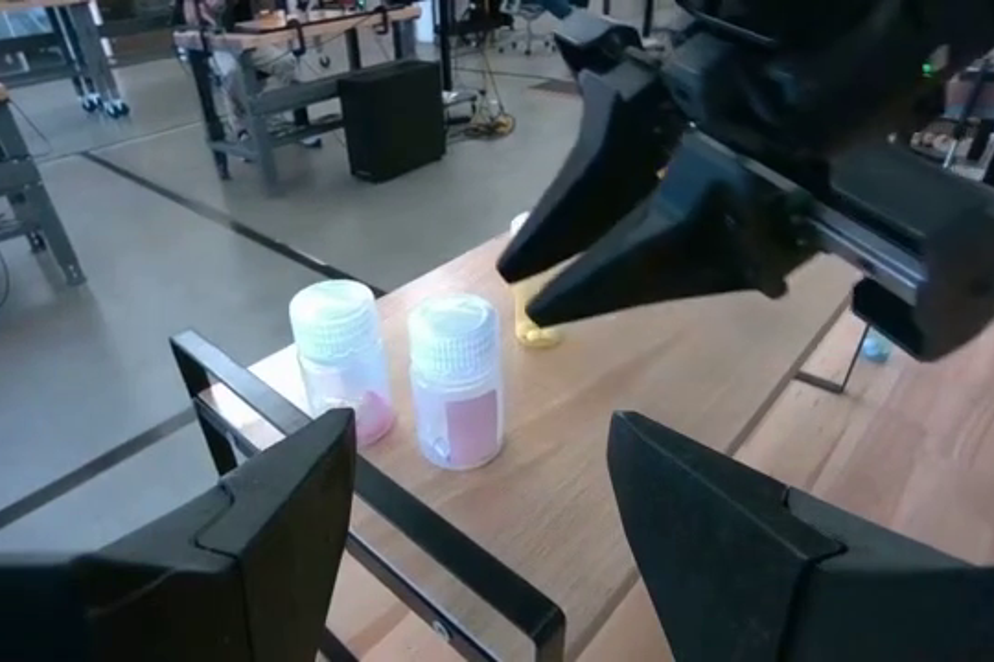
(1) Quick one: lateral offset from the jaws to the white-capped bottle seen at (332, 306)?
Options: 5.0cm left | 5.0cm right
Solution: 5.0cm left
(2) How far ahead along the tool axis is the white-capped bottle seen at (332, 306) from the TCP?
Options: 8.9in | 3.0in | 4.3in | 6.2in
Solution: 4.3in
